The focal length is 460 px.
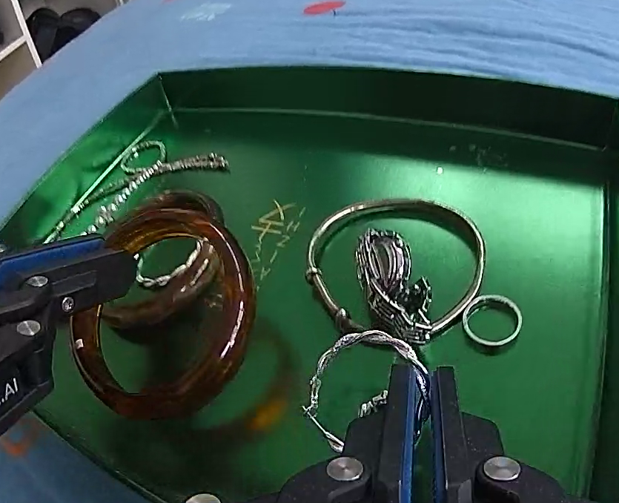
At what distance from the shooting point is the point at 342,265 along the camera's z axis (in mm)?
183

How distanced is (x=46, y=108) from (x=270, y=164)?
0.370 meters

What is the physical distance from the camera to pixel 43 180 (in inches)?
9.44

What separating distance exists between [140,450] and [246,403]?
0.046 m

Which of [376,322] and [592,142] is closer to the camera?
[376,322]

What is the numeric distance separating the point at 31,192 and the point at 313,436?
0.214m

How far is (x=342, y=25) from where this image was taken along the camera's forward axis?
37.2 cm

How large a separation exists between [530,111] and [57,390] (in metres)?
0.259

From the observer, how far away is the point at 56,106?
434mm

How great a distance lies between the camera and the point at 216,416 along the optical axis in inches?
5.99

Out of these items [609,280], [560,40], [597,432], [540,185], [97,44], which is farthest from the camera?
[97,44]

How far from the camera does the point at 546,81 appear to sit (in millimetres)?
258

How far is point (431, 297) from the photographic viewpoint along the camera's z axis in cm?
15.9

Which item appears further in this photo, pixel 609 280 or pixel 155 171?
pixel 155 171

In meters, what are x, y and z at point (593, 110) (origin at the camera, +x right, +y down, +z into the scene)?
(0.132, -0.070, 0.181)

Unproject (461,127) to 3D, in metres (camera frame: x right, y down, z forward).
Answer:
(0.078, -0.066, 0.224)

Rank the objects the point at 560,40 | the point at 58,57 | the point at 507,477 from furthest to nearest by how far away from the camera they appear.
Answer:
the point at 58,57
the point at 560,40
the point at 507,477

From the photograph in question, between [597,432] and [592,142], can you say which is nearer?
[597,432]

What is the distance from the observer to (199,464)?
0.465ft

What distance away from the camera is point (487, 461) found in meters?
0.073

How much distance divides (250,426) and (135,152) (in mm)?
214

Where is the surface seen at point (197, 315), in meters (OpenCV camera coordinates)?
(-0.047, 0.026, 0.184)

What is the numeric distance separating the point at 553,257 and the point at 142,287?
0.580 feet
